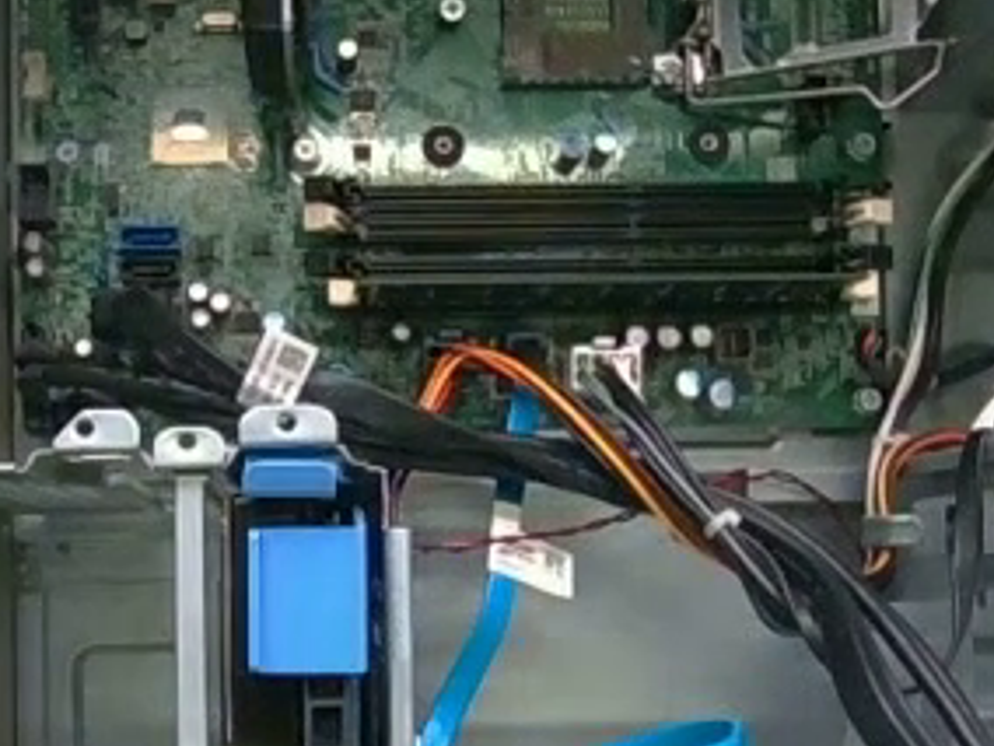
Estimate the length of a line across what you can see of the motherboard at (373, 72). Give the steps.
Real size ≈ 23.7 cm
Edge pixels: (18, 68), (872, 78)
Apparent size = sqrt((872 - 18)^2 + (78 - 68)^2) = 854 px
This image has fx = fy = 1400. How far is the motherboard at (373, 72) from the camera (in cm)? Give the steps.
Depth = focal length * real size / apparent size = 1400 * 23.7 / 854 = 38.9 cm
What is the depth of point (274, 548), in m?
0.248
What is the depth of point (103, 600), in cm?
40.3
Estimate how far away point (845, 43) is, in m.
0.371
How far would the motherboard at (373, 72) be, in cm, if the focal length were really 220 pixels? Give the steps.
Depth = focal length * real size / apparent size = 220 * 23.7 / 854 = 6.1 cm
